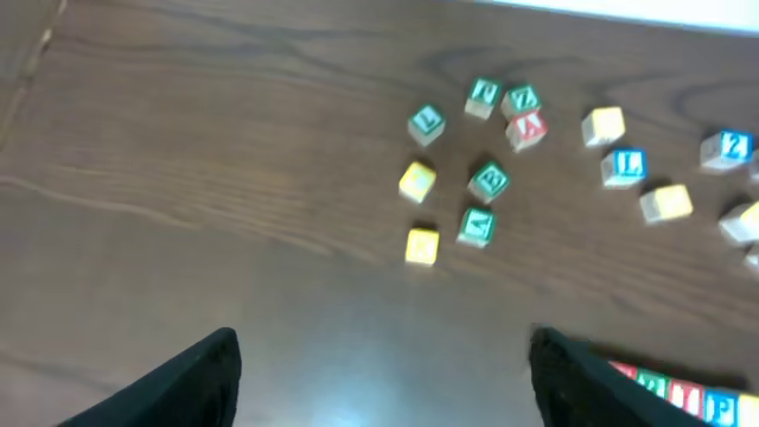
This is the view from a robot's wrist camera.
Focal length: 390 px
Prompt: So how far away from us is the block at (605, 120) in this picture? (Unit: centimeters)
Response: Approximately 41.3 cm.

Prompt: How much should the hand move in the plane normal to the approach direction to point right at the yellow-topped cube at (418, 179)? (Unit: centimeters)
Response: Shift 3.8 cm right and 7.7 cm down.

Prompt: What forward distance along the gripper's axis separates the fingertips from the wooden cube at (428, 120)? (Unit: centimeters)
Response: About 35.8 cm, forward only.

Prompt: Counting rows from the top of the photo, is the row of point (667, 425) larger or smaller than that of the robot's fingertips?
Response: The row number is larger for point (667, 425).

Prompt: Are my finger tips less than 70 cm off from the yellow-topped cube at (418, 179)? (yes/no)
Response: Yes

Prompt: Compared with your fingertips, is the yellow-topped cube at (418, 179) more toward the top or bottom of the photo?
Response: The yellow-topped cube at (418, 179) is closer to the top edge than the fingertips.

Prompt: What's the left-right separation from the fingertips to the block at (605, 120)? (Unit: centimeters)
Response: It comes to 24.1 cm right.

